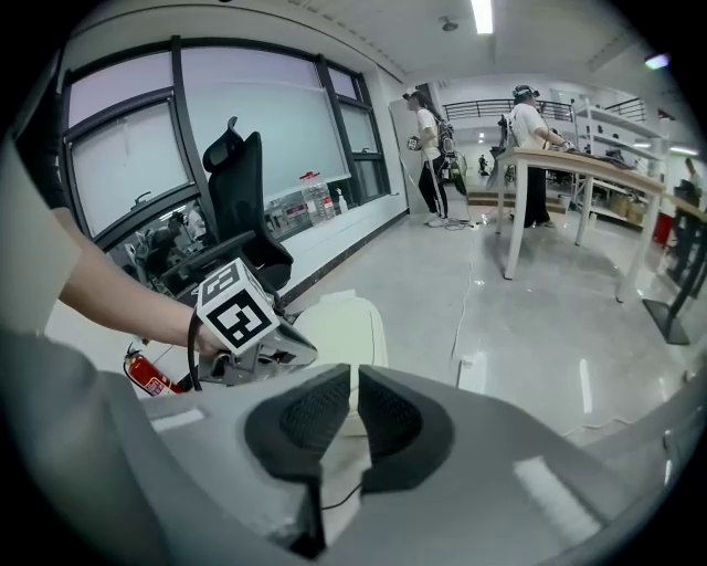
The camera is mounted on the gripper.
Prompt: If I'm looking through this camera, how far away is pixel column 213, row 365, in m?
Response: 0.175 m

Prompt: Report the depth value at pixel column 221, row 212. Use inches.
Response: 27.6 in

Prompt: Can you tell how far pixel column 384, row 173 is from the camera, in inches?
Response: 96.4 in

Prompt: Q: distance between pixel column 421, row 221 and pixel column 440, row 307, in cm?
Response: 173.5 cm

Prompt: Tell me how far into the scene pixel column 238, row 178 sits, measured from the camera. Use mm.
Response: 588 mm

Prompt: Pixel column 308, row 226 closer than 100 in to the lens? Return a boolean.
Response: true

